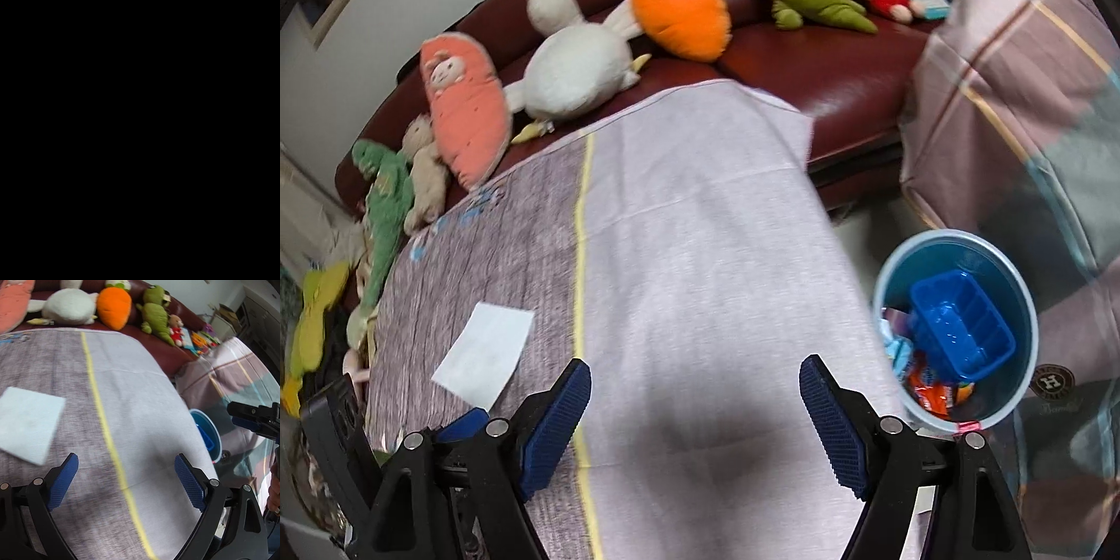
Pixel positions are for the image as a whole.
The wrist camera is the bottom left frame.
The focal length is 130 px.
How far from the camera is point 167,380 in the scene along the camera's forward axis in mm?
411

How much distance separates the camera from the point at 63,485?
73mm

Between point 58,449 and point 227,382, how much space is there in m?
0.68

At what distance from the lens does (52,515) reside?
0.351 feet

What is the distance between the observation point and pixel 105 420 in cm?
23.0

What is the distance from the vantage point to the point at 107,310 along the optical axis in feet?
1.91

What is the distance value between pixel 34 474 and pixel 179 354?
96.1cm

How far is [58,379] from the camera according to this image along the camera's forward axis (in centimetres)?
22.3

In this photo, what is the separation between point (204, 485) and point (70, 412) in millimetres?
214

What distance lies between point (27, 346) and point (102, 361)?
232 mm

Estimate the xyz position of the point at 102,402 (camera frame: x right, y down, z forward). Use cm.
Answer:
(-7.3, -3.4, 24.6)

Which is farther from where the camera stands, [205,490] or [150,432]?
[150,432]

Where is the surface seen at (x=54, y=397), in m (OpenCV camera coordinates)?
(-0.151, -0.041, 0.198)

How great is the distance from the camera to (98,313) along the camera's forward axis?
602mm

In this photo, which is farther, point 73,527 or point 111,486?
point 111,486

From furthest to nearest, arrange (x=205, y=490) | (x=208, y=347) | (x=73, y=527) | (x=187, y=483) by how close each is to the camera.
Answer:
(x=208, y=347), (x=73, y=527), (x=187, y=483), (x=205, y=490)

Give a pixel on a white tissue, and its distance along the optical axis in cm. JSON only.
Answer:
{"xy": [19, 424], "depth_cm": 13.9}

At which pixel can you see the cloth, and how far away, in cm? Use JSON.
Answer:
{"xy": [140, 400], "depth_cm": 29.2}

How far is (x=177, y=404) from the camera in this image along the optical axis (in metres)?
0.36
